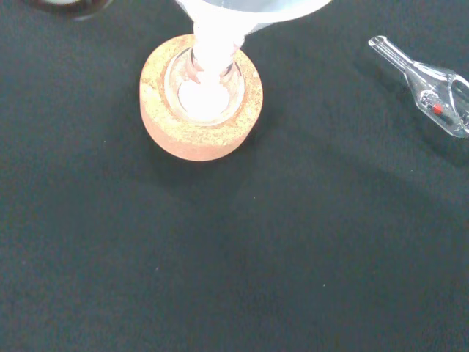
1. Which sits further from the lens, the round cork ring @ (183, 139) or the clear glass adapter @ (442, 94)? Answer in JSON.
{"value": "clear glass adapter"}
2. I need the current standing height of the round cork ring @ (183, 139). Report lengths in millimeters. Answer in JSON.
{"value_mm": 31}
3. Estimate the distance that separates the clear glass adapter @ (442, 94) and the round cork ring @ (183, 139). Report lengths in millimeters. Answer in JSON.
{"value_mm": 204}
